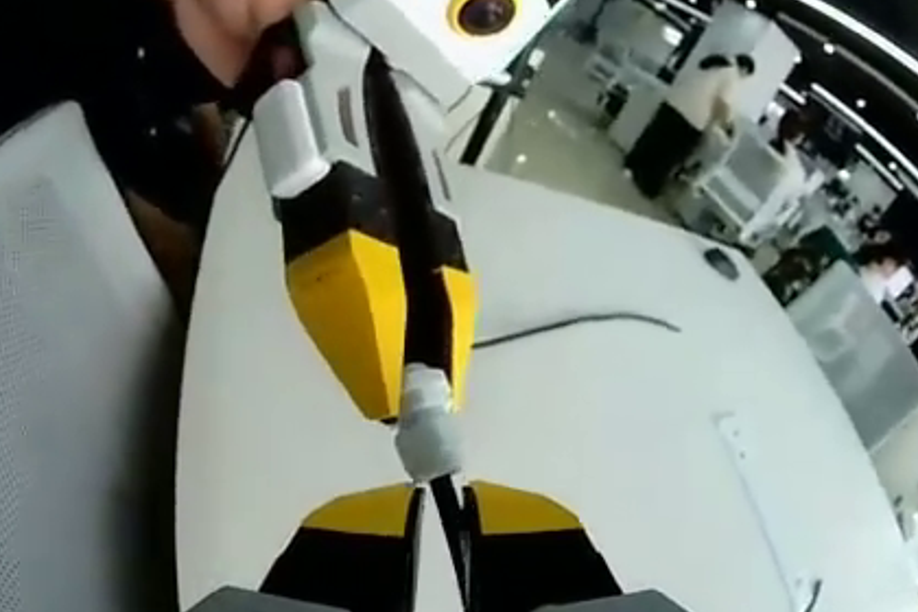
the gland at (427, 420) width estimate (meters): 0.015
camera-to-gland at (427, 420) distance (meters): 0.113
